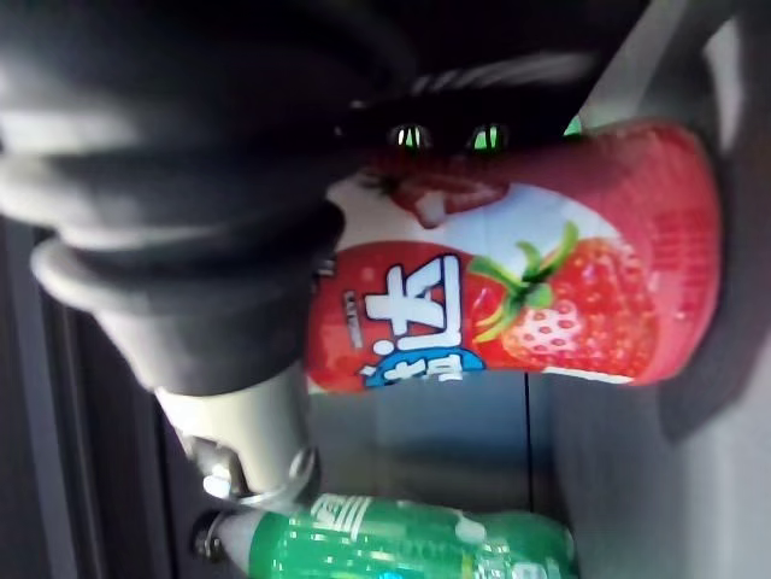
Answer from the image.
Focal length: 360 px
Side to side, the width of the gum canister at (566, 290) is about 4.7 cm.
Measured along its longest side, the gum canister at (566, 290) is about 7.3 cm.
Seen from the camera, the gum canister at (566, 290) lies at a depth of 7.5 cm.
